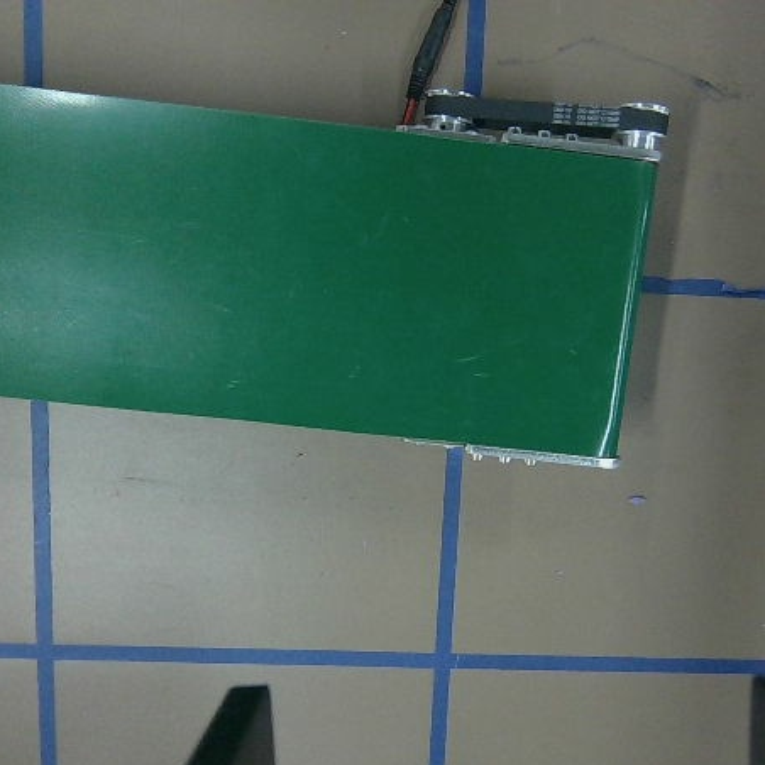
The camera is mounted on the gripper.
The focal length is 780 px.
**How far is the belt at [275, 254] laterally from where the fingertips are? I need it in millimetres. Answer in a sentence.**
The lateral offset of the belt at [275, 254] from the gripper fingertips is 98 mm to the left.

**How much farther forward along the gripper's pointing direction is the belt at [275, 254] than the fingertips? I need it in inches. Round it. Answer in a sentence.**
To be level with the belt at [275, 254], the gripper must still advance 9 in.

